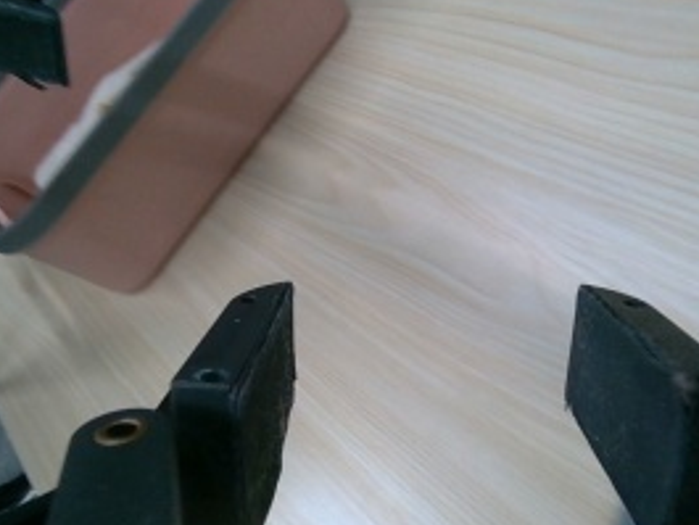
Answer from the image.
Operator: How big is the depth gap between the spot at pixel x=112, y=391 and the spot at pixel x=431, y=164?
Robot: 4.7 centimeters behind.
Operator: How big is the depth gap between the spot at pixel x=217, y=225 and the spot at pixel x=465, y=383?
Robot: 12.9 centimeters behind.
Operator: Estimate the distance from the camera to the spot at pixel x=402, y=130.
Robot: 31.8 centimeters from the camera.
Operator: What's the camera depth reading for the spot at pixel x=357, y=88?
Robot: 35.3 centimeters, roughly.
